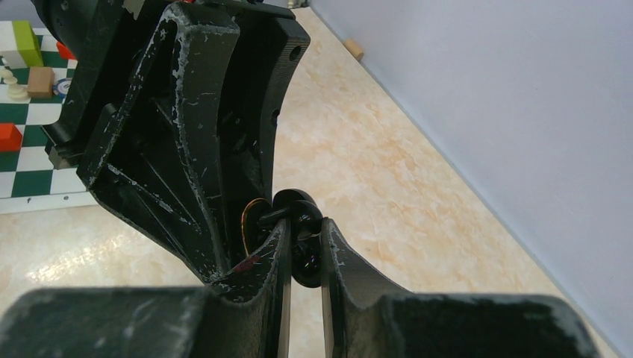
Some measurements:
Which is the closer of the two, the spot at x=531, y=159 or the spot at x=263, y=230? spot at x=263, y=230
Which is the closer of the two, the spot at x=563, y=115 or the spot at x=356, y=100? spot at x=563, y=115
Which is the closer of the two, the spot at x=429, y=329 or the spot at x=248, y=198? spot at x=429, y=329
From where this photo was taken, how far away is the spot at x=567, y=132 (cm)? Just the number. 48.0
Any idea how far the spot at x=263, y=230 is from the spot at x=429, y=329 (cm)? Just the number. 12.1
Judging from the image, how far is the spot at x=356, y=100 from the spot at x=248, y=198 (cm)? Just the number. 53.2
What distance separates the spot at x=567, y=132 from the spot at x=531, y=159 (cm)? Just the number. 6.9
